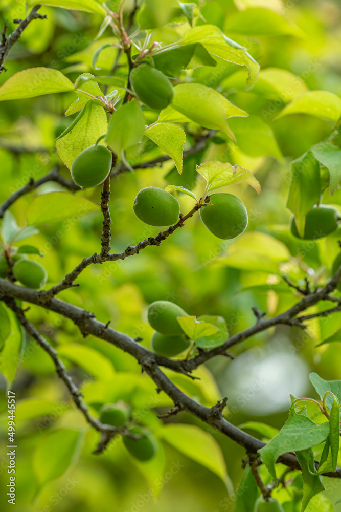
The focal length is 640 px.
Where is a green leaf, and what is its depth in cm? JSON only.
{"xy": [304, 188], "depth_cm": 46.5}
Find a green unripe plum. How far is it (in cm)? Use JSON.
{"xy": [225, 215], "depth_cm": 39.0}
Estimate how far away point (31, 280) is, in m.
0.50
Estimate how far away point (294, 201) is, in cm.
46.9
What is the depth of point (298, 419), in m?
0.39
